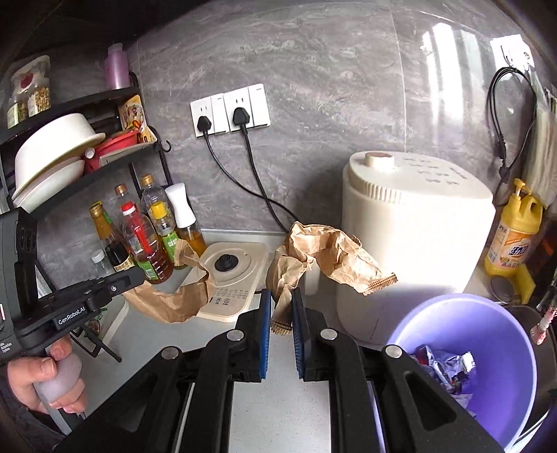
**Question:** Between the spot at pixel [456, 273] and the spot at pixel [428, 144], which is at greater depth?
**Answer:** spot at pixel [428, 144]

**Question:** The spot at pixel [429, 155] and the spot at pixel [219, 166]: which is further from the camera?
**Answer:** spot at pixel [219, 166]

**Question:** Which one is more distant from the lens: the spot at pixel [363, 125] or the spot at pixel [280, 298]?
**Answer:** spot at pixel [363, 125]

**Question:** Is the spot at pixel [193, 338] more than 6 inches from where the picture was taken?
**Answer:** yes

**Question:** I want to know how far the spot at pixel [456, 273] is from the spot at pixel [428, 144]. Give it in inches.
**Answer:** 10.2

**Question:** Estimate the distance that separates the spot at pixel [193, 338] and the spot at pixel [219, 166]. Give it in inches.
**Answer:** 14.5

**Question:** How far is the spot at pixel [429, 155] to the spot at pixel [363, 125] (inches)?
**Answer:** 5.6

